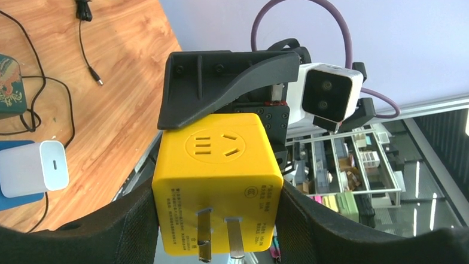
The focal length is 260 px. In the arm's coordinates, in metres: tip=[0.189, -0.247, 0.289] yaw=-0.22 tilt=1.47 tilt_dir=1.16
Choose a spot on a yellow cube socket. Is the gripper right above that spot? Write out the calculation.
Yellow cube socket: pixel (218, 181)
Where the gripper would land: (26, 201)
Error right in the picture ≈ -0.030 m, ignoring height (the point only appears right of the landing spot because of the viewpoint)
Error up in the picture ≈ -0.018 m, ignoring height (the point only appears above the landing spot because of the viewpoint)
Picture right, in the arm's axes = (cos(yaw), sin(yaw)) = (cos(-0.22), sin(-0.22)) = (0.976, -0.218)
Picture up, in the arm's axes = (-sin(yaw), cos(yaw)) = (0.218, 0.976)
Move = error right × picture right + error up × picture up = -0.030 × (0.976, -0.218) + (-0.018) × (0.218, 0.976) = (-0.033, -0.011) m
Target = tip + move = (0.189, -0.247) + (-0.033, -0.011) = (0.156, -0.258) m
Length of the move = √((-0.033)² + (-0.011)²) = 0.035 m
Lined up (within 0.02 m)? 0.035 ≥ 0.02, so no
